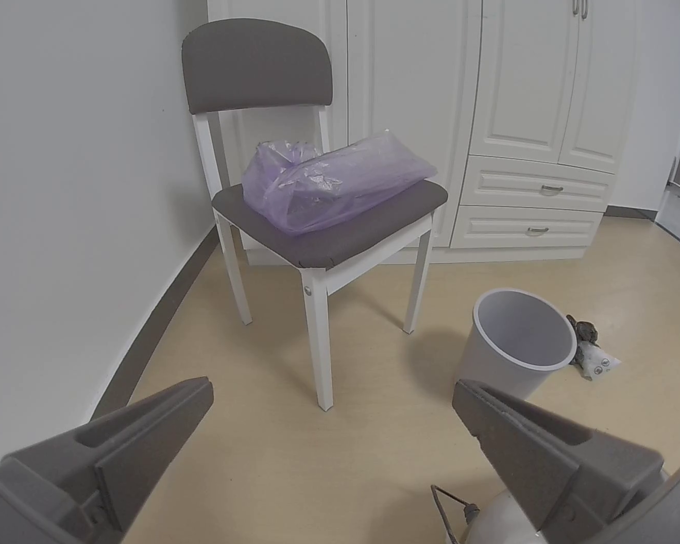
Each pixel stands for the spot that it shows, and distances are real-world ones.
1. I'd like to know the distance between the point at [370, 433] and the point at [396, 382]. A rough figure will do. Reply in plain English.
roughly 6 in
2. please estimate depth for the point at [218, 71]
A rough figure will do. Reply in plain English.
Estimated at 16 in.
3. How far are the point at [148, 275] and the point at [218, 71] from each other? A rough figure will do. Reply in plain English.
My estimate is 24 in.
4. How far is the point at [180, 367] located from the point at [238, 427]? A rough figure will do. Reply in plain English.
Close to 10 in.
